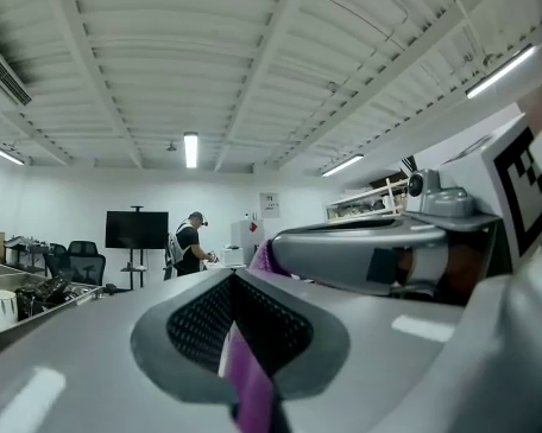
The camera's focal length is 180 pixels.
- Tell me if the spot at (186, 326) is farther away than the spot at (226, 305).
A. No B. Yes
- A
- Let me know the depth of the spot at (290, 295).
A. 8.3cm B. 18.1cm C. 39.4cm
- A
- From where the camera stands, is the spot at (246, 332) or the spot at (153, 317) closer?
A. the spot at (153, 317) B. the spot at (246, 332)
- A
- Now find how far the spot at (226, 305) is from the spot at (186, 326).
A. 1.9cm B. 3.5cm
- B
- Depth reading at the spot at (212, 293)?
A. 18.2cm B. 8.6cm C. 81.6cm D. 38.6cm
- B
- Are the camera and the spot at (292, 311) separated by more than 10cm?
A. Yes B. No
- B
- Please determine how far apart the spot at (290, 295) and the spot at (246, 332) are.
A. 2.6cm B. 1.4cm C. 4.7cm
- C
